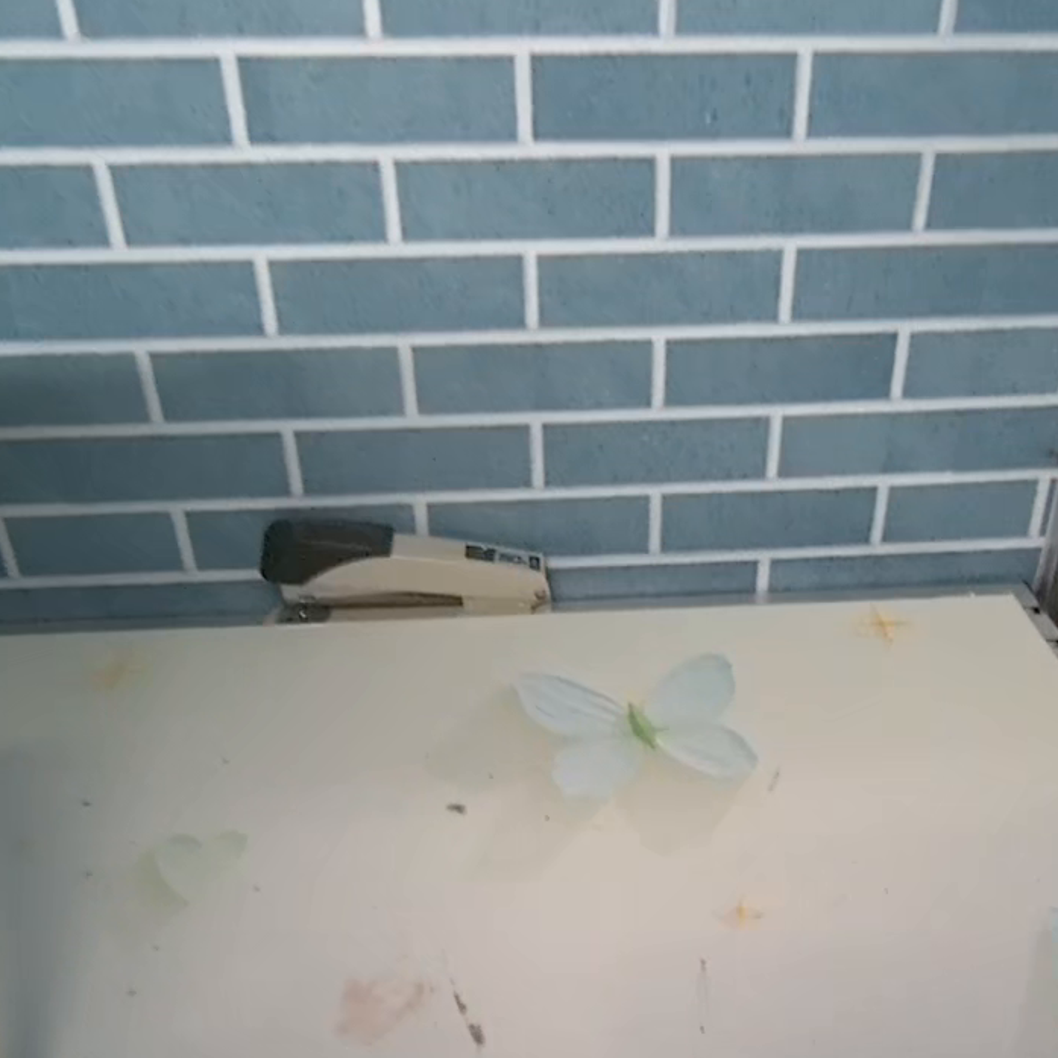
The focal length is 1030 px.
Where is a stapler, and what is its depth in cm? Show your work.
Location: (403, 574)
Opposite edges: (258, 566), (545, 566)
Apparent span = 545 − 258 = 287 px
Real span ≈ 15.0 cm
Depth = focal length × real span ÷ apparent span = 1030 × 15.0 ÷ 287 = 53.8 cm
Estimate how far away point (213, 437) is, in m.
0.52
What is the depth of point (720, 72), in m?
0.45
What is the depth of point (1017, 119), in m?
0.46
